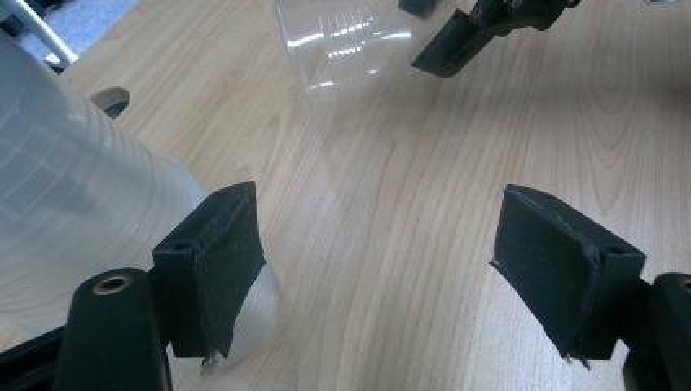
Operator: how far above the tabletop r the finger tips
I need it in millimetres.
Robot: 90 mm
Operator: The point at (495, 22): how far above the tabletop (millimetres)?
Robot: 85 mm
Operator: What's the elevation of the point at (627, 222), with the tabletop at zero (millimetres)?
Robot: 0 mm
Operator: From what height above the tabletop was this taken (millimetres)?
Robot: 190 mm
